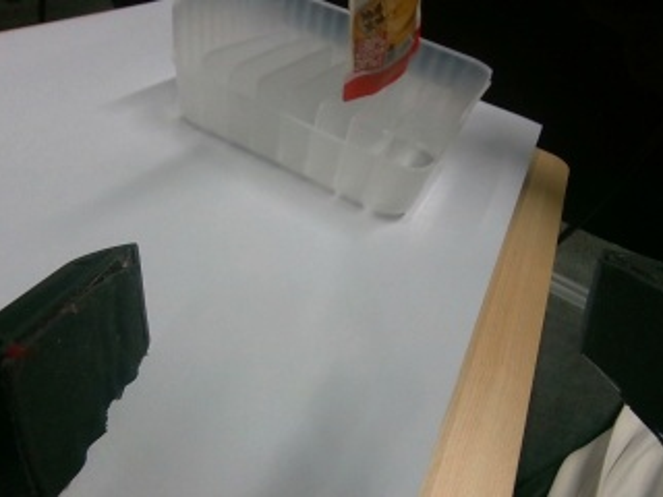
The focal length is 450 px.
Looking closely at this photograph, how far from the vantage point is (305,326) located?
0.256m

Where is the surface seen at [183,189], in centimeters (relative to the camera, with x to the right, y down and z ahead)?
(-10.5, -4.2, 31.7)

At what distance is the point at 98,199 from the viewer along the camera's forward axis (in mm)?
291

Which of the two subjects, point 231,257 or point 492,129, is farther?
point 492,129

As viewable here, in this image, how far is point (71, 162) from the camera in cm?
31.1

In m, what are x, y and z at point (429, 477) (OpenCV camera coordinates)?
(0.050, 0.115, 0.227)

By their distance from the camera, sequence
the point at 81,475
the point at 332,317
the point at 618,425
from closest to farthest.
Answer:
the point at 81,475 → the point at 332,317 → the point at 618,425

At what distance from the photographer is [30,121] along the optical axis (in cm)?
33.4

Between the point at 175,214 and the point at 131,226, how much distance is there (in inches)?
1.15

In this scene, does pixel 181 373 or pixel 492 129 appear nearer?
pixel 181 373

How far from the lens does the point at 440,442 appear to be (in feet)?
0.793

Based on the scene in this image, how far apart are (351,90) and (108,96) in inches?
8.47

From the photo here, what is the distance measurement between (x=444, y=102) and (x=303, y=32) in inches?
5.89

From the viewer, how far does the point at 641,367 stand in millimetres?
64

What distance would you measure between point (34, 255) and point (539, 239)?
0.386 metres

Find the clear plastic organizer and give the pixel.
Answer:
(328, 114)

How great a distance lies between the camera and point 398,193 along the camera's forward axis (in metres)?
0.323

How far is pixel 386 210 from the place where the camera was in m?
0.337
